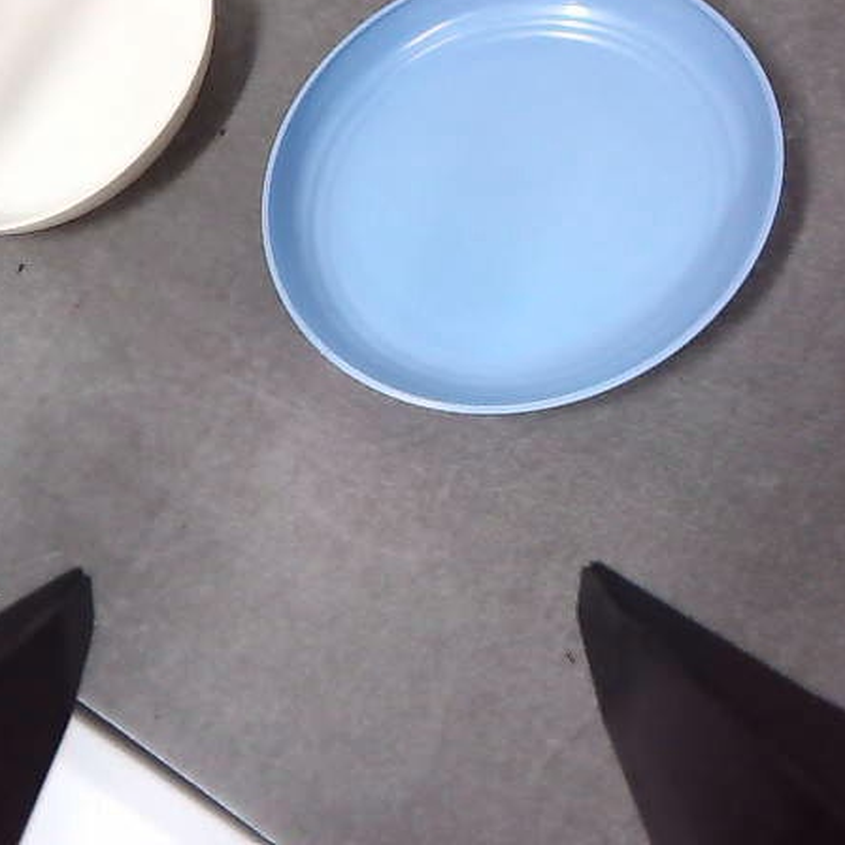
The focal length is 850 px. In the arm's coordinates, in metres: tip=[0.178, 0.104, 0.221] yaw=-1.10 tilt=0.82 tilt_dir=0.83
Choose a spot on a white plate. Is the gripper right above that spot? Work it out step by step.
White plate: pixel (42, 82)
Spot straight below the gripper: (535, 680)
Gap right in the image ≈ -0.231 m
Gap up in the image ≈ 0.304 m
Image right, in the arm's axes = (cos(yaw), sin(yaw)) = (cos(-1.10), sin(-1.10)) = (0.454, -0.891)
Image up, in the arm's axes = (-sin(yaw), cos(yaw)) = (0.891, 0.454)
Move = gap right × image right + gap up × image up = -0.231 × (0.454, -0.891) + 0.304 × (0.891, 0.454) = (0.166, 0.344) m
New position = tip + move = (0.178, 0.104) + (0.166, 0.344) = (0.344, 0.448) m
Length of the move = √(0.166² + 0.344²) = 0.382 m
Lined up (within 0.02 m)? 0.382 ≥ 0.02, so no
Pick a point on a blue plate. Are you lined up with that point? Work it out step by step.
Blue plate: pixel (527, 178)
Spot straight below the gripper: (535, 680)
Gap right in the image ≈ 0.014 m
Gap up in the image ≈ 0.196 m
Image right, in the arm's axes = (cos(yaw), sin(yaw)) = (cos(-1.10), sin(-1.10)) = (0.454, -0.891)
Image up, in the arm's axes = (-sin(yaw), cos(yaw)) = (0.891, 0.454)
Move = gap right × image right + gap up × image up = 0.014 × (0.454, -0.891) + 0.196 × (0.891, 0.454) = (0.181, 0.077) m
New position = tip + move = (0.178, 0.104) + (0.181, 0.077) = (0.359, 0.181) m
Length of the move = √(0.181² + 0.077²) = 0.197 m
Lined up (within 0.02 m)? 0.197 ≥ 0.02, so no
